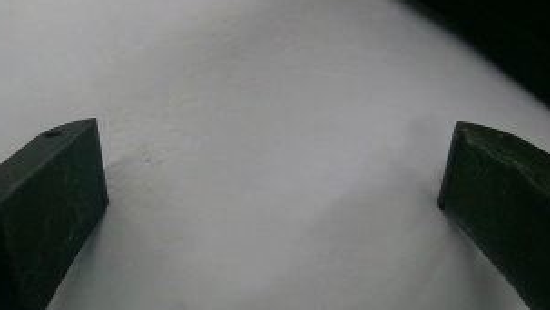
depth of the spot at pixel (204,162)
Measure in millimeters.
roughly 105 mm
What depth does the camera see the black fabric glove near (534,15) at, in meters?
roughly 0.119 m
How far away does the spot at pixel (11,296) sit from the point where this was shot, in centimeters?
roughly 6.0 cm
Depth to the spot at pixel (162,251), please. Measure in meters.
roughly 0.094 m
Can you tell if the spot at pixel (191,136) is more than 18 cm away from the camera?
nope
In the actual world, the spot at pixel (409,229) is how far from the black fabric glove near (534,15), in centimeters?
roughly 7.5 cm
